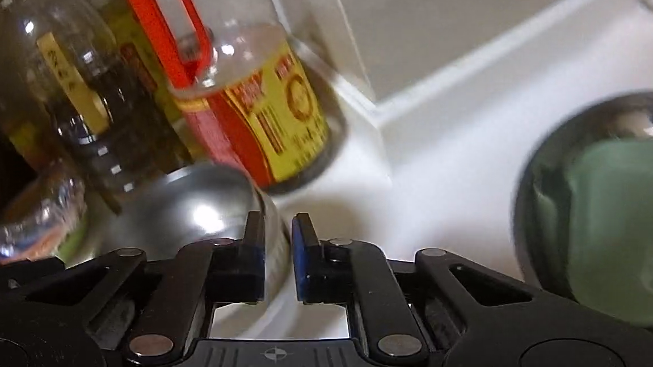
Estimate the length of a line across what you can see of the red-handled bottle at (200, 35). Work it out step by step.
True span ≈ 10.2 cm
Edge pixels: (158, 56), (272, 2)
Span in the image = √((272 − 158)² + (56 − 2)²) = 126 px
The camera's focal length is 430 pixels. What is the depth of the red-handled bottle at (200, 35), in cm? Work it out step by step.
Depth = focal length × true span ÷ span in the image = 430 × 10.2 ÷ 126 = 34.8 cm
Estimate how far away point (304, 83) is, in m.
0.359
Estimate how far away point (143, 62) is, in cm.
49.2
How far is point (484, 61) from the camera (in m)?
0.323
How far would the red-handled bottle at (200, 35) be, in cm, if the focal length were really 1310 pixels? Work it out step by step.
Depth = focal length × true span ÷ span in the image = 1310 × 10.2 ÷ 126 = 106.0 cm
